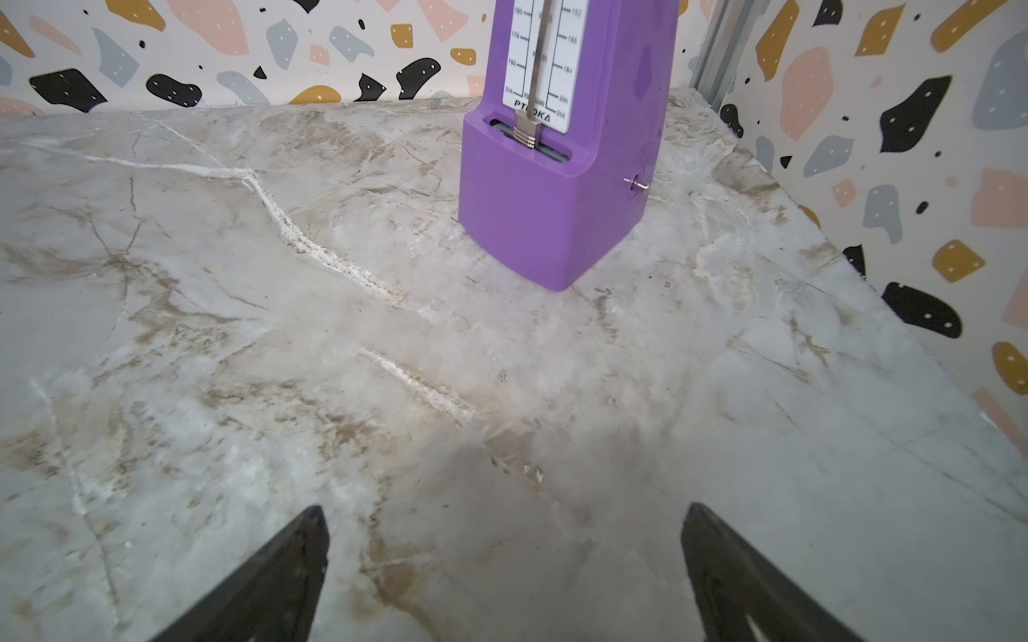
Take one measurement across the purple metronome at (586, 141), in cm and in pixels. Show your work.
Real size ≈ 10.8 cm
Opposite edges: (463, 125), (658, 151)
Size in the image = √((658 − 463)² + (151 − 125)²) = 197 px
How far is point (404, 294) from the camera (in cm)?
20.9
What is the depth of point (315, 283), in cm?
21.3
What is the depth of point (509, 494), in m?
0.147
